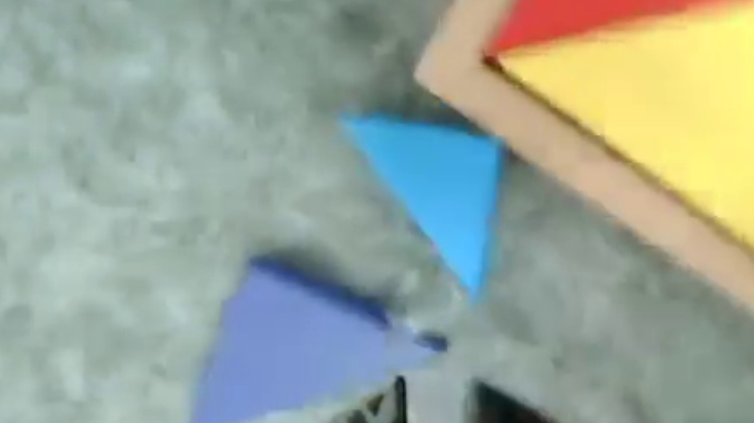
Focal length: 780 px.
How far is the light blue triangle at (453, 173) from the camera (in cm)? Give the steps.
Physical size: about 2.3 cm
Edge pixels: (406, 209), (497, 141)
Size in pixels = sqrt((497 - 406)^2 + (209 - 141)^2) = 114 px
Distance = focal length * physical size / size in pixels = 780 * 2.3 / 114 = 15.7 cm
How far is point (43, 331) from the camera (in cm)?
18.6
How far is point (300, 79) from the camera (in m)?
0.166
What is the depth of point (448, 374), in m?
0.182
